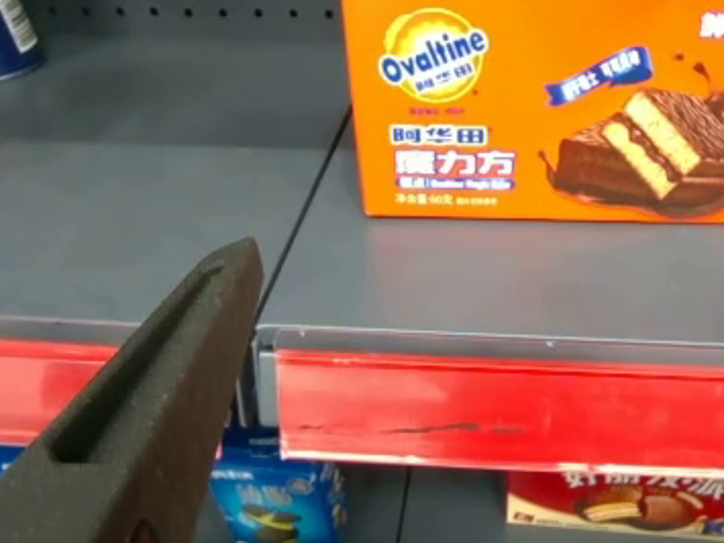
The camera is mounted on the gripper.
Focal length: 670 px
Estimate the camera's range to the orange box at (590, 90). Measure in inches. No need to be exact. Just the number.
10
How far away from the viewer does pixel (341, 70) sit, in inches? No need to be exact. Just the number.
17
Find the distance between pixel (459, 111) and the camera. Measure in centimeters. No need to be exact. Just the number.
26
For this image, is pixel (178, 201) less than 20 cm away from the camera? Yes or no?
no
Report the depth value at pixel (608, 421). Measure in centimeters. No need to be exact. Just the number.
23
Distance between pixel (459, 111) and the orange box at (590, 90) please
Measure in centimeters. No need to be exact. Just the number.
5
